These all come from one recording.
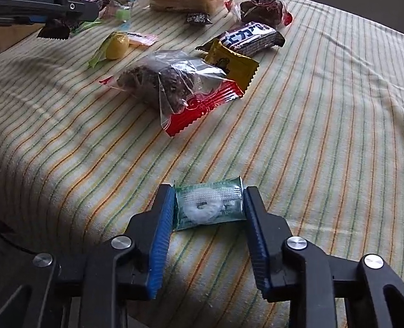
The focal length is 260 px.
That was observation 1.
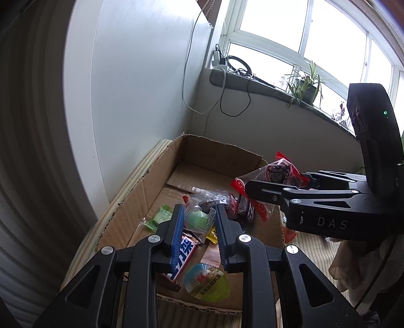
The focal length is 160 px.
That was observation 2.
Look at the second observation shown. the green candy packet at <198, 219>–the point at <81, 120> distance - 5.5 inches
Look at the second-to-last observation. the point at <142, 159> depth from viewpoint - 5.7 inches
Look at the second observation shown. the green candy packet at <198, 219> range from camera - 4.6 inches
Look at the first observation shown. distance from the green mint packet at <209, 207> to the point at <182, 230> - 0.7 inches
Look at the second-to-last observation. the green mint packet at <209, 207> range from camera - 4.7 inches
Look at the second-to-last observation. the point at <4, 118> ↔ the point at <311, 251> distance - 8.3 inches
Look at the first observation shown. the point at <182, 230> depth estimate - 4.7 inches
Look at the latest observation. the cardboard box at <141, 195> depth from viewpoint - 6.9 inches
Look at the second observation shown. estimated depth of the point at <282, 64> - 43.0 inches
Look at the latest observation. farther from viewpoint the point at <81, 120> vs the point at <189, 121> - The point at <189, 121>
